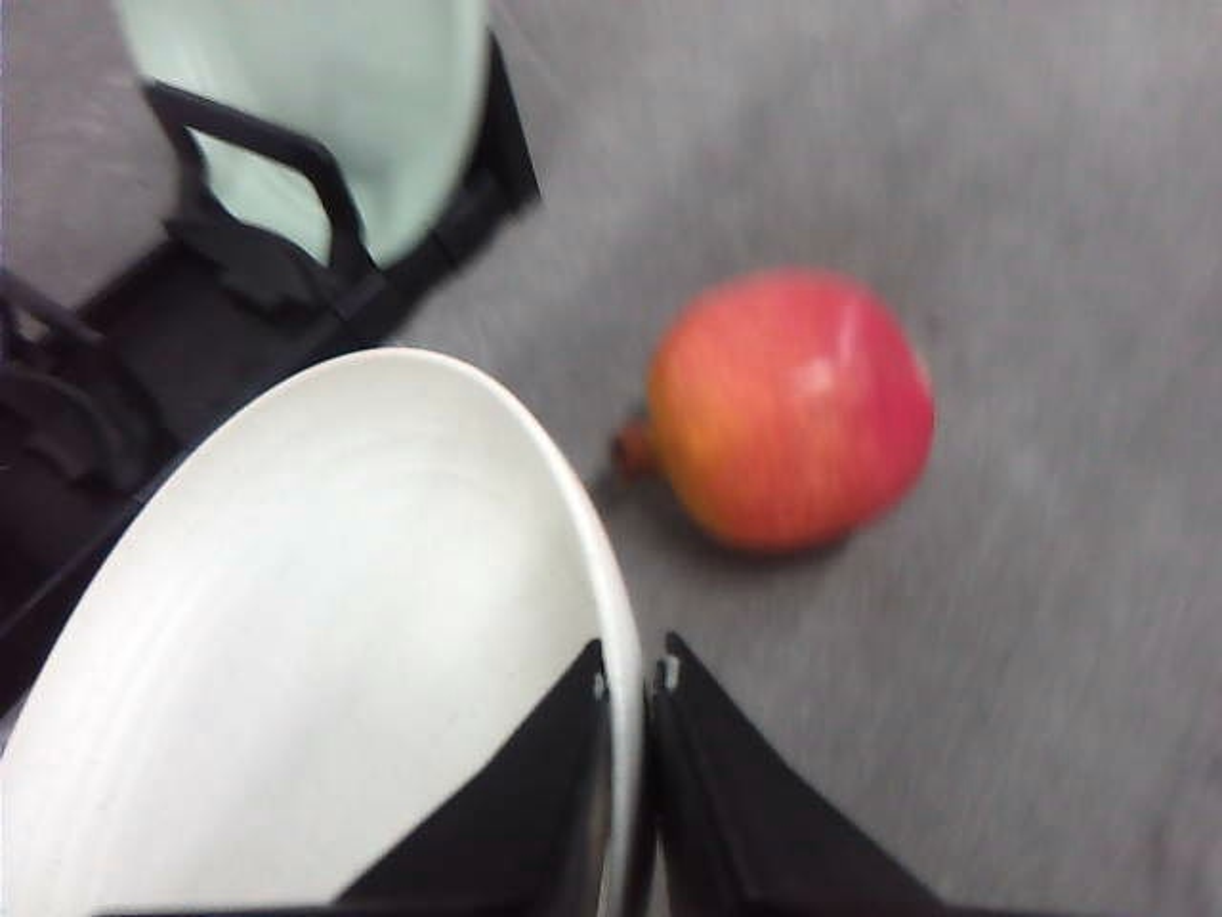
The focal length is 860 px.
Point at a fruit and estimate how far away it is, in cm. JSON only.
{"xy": [787, 430], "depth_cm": 21.5}
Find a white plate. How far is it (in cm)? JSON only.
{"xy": [354, 591], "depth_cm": 20.2}
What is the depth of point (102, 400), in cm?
29.5
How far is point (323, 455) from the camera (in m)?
0.208
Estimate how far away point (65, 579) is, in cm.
27.5
